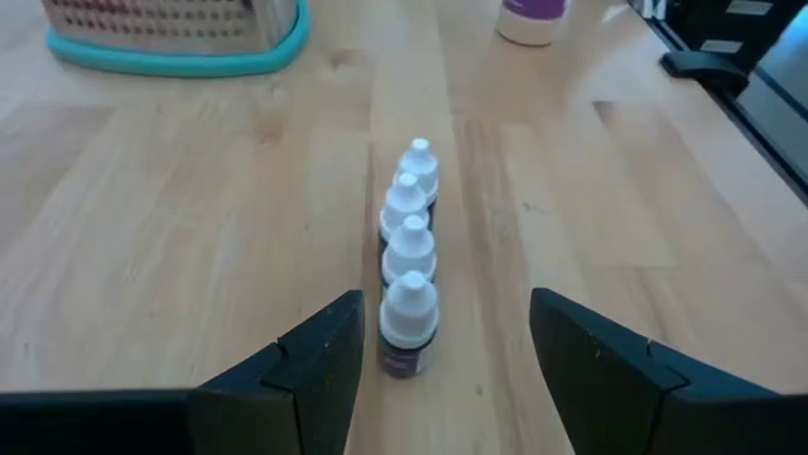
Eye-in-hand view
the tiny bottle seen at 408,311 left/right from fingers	0.4in to the left
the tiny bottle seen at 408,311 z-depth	4.4in
